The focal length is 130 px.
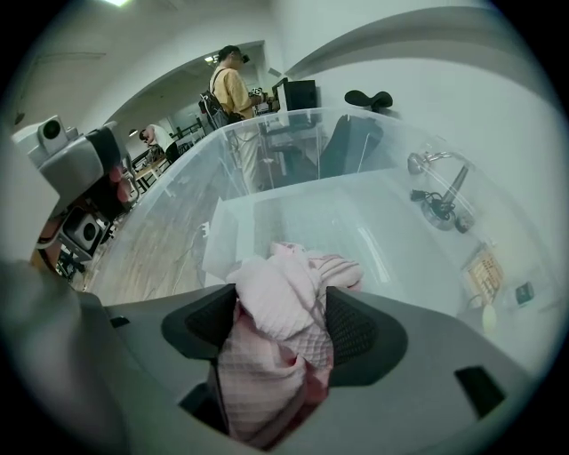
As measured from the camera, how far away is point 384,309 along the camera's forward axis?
0.151ft

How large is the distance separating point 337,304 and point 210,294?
2.91 inches

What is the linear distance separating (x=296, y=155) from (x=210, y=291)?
467 mm

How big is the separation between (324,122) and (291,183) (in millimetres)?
247

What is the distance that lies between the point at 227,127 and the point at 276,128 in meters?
0.154

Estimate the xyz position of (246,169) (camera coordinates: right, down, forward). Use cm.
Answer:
(-11.9, -19.1, 44.9)

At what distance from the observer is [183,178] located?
0.193 meters

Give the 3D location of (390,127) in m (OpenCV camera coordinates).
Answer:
(0.260, -0.226, 0.223)

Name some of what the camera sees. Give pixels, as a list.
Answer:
- pink garment (284,311)

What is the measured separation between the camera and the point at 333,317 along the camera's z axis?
0.072 meters

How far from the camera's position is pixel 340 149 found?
16.32 inches

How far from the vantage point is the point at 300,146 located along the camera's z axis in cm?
41.2

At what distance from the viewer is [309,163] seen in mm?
454

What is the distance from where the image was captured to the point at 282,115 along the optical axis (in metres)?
0.342

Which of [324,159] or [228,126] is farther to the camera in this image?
[324,159]

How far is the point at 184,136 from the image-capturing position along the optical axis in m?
3.409

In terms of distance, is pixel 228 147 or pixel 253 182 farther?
pixel 253 182

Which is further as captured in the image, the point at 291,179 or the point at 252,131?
the point at 291,179
